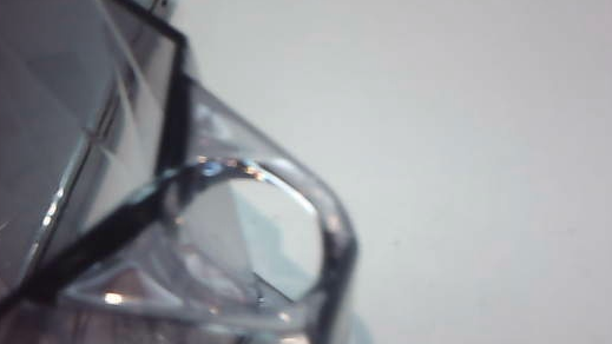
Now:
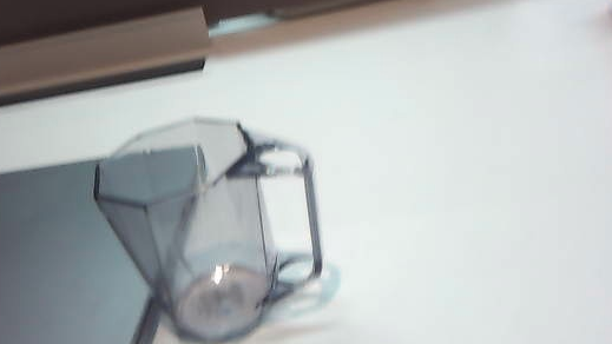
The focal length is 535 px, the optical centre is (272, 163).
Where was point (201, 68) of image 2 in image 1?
out of view
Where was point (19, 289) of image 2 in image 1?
out of view
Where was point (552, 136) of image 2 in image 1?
out of view
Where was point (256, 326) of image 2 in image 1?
out of view
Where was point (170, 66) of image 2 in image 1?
out of view
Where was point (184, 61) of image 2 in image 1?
out of view
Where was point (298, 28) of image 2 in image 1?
out of view
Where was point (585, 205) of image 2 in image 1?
out of view
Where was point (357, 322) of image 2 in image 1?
out of view
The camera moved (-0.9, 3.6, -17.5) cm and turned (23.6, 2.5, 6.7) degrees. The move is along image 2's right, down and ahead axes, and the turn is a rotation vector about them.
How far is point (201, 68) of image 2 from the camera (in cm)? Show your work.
Same point in image 1: out of view, so can't triangulate
Estimated depth ~ 67.5 cm
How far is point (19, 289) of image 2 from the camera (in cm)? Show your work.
Same point in image 1: out of view, so can't triangulate
Estimated depth ~ 33.5 cm
